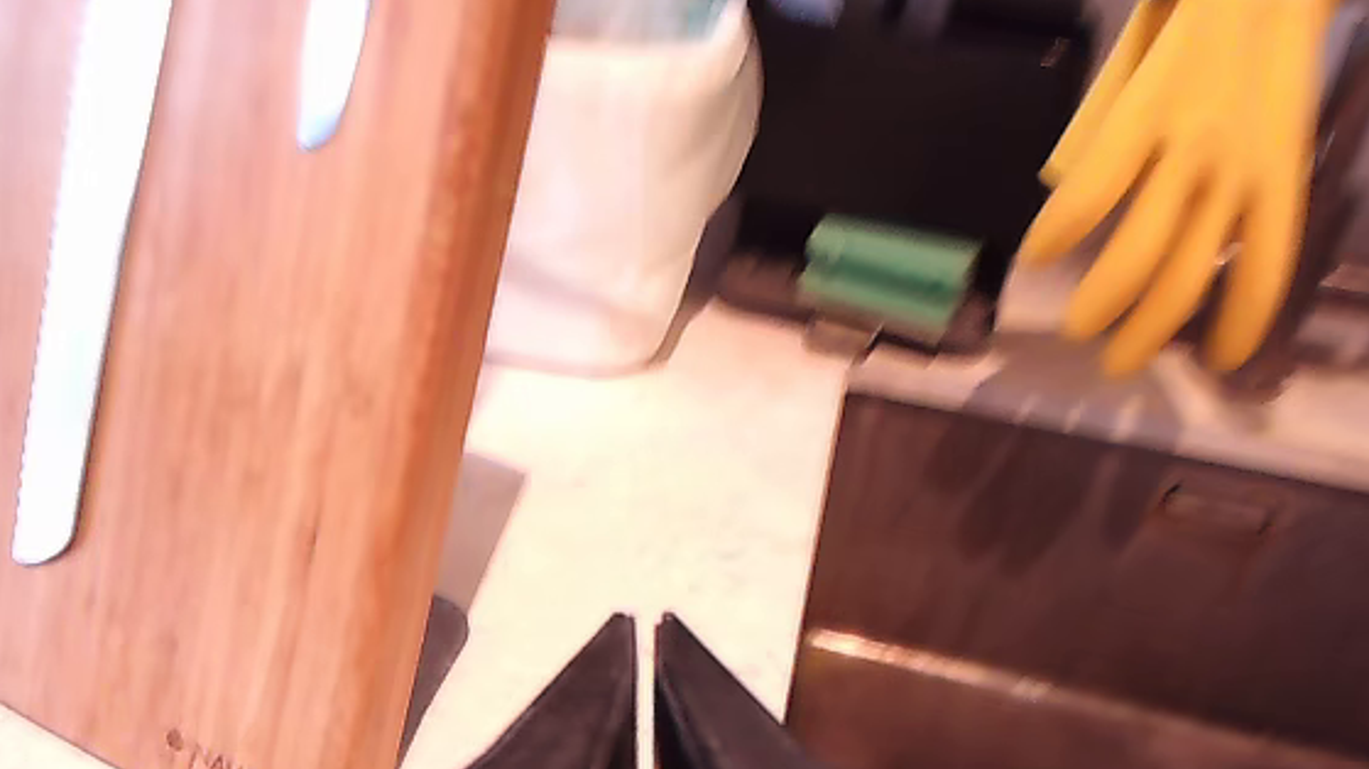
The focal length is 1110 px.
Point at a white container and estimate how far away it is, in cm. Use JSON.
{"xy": [645, 126], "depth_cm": 50.5}
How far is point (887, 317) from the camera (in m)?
0.644
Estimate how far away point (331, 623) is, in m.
0.317
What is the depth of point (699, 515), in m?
0.506
